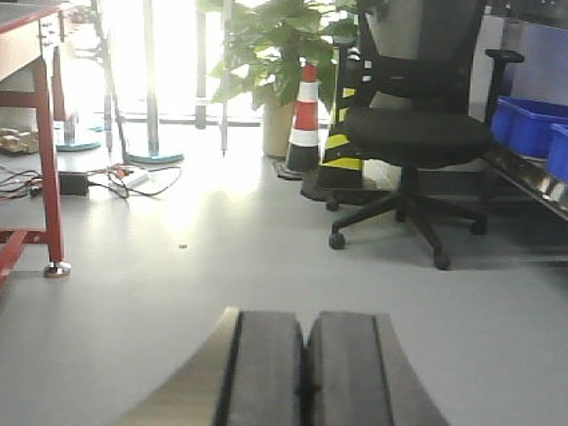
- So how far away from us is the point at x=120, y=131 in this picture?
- Roughly 294.8 cm from the viewpoint.
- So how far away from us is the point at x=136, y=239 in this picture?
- Roughly 232.6 cm from the viewpoint.
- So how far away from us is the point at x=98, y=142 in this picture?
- Roughly 330.5 cm from the viewpoint.
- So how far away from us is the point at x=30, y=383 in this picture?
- Roughly 153.4 cm from the viewpoint.
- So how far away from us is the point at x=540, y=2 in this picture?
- Roughly 216.0 cm from the viewpoint.
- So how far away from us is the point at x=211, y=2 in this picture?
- Roughly 314.0 cm from the viewpoint.
